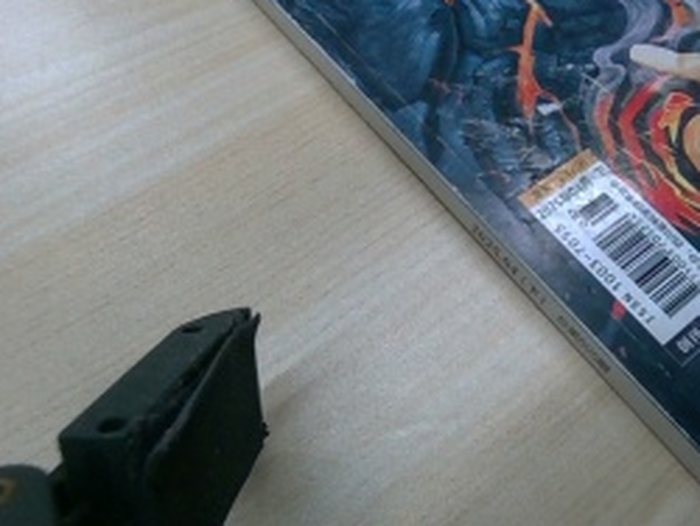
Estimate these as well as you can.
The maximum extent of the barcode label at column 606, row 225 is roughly 0.038 m.
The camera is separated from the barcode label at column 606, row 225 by 0.116 m.
